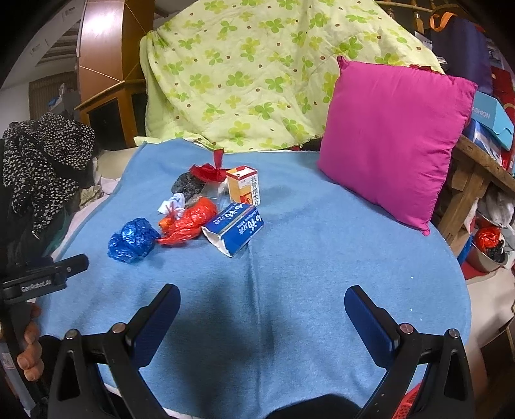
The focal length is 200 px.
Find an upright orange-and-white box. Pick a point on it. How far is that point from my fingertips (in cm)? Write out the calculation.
Where the fingertips would meet: pixel (262, 281), depth ≈ 12.9 cm
Upright orange-and-white box: pixel (244, 190), depth ≈ 38.3 cm
Forward = object depth − fingertip depth = 38.3 − 12.9 = 25.4 cm
Right of the fingertips ≈ -3.3 cm
Down from the fingertips ≈ -10.9 cm
Total distance = √(forward² + right² + down²) = √(25.4² + (-3.3)² + (-10.9)²) = 27.8 cm
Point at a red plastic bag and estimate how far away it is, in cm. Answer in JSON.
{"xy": [190, 222], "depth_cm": 32.0}
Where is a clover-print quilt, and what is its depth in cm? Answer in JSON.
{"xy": [257, 74], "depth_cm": 78.7}
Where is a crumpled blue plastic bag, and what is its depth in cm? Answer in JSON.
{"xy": [132, 240], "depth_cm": 29.5}
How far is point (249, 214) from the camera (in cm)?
33.3
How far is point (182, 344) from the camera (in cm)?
20.3
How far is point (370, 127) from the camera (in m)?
0.338
